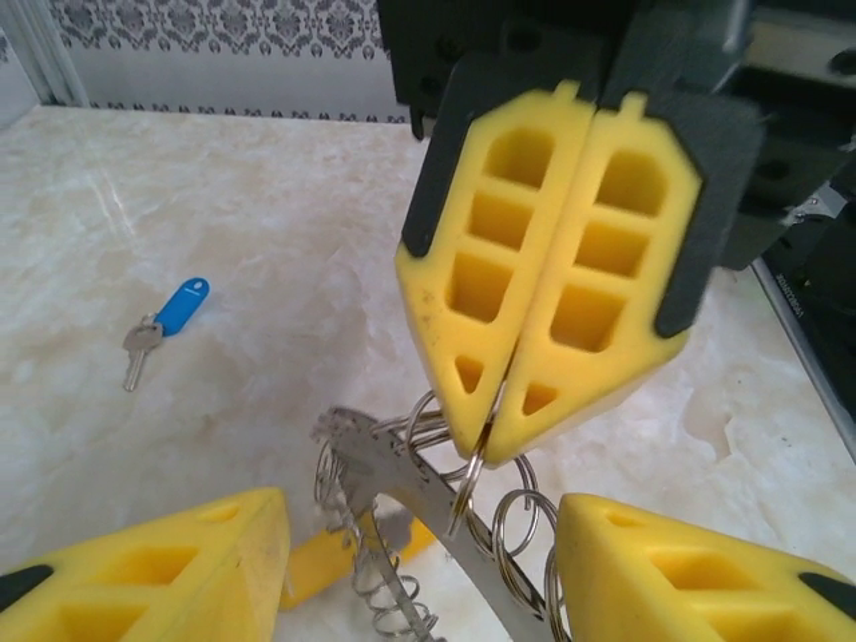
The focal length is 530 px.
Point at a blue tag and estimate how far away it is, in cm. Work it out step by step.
Location: (189, 297)
Endpoints: (163, 328), (204, 278)
Span in pixels = sqrt((204 - 163)**2 + (328 - 278)**2) = 65 px
Physical span ~ 4.4 cm
Depth = focal length * physical span / span in pixels = 530 * 4.4 / 65 = 35.9 cm
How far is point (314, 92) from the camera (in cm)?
62.2
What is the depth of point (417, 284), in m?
0.091
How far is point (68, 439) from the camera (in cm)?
29.0
